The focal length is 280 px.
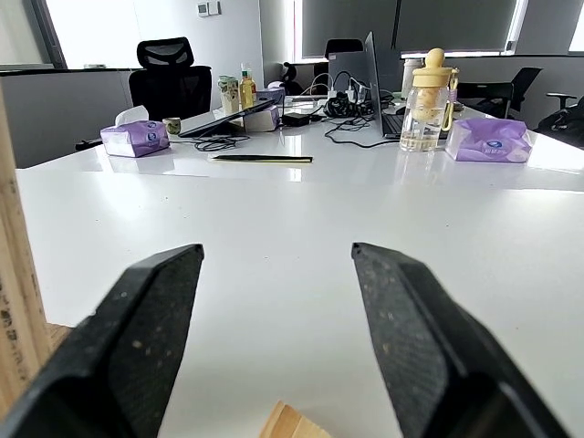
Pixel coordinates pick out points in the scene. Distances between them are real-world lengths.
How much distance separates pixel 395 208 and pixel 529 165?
13.15 inches

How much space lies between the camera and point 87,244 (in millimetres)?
314

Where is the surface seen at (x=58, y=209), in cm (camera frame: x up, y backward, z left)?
(3.7, -39.9, 32.3)

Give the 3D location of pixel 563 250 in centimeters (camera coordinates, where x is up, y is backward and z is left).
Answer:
(-1.5, -26.9, -27.5)

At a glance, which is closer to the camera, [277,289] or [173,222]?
[277,289]

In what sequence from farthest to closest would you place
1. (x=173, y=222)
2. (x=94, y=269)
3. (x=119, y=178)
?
(x=119, y=178) > (x=173, y=222) > (x=94, y=269)

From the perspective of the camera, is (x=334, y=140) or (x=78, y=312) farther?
(x=334, y=140)

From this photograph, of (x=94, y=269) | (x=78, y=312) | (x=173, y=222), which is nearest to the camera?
(x=78, y=312)

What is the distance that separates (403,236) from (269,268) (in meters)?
0.154

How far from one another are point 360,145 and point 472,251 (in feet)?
1.462

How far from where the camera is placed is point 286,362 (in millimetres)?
178

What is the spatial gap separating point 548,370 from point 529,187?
0.352 meters

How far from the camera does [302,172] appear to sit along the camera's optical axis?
50.7cm

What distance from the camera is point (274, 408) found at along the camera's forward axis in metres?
0.142

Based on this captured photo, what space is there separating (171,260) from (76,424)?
1.60 inches

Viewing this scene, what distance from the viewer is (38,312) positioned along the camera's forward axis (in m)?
0.123

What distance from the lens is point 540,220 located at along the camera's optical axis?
322 mm

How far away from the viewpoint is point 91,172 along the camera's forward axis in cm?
55.2

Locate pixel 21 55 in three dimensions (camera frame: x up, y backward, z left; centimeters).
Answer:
(92.0, -137.2, 133.9)

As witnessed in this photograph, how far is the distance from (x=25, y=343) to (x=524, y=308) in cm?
30.5

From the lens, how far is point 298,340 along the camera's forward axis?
191 mm

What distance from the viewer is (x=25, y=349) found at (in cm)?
11.8

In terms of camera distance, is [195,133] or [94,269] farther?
[195,133]
